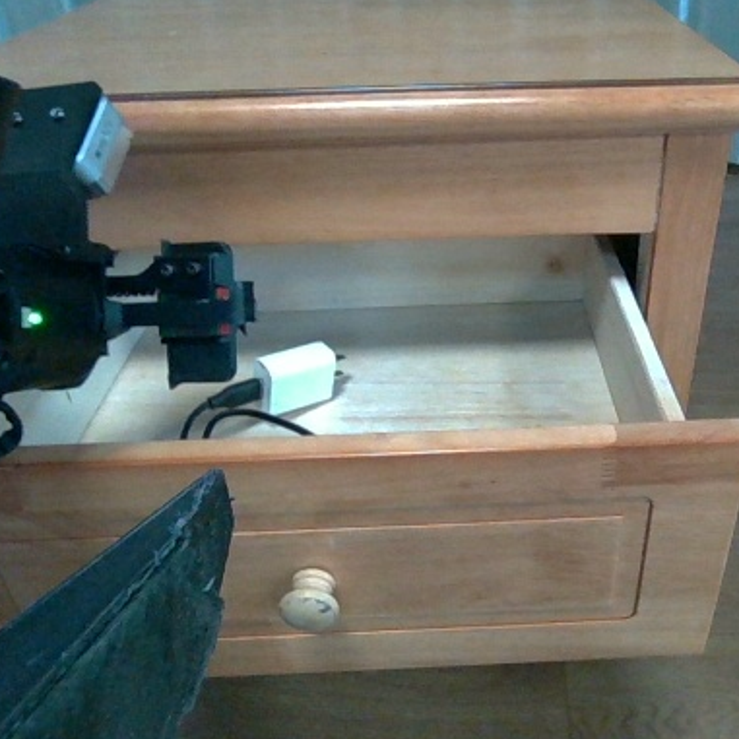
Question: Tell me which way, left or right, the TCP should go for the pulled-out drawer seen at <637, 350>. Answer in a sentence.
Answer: From the hand's current position, the pulled-out drawer seen at <637, 350> is to the right.

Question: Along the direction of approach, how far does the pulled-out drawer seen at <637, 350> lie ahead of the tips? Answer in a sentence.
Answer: The forward distance from the fingertips along the gripper's axis to the pulled-out drawer seen at <637, 350> is 0.28 m.

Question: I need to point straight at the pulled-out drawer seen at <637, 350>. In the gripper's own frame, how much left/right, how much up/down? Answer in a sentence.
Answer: The in-plane displacement from the gripper axis to the pulled-out drawer seen at <637, 350> amounts to 0.08 m right and 0.16 m down.

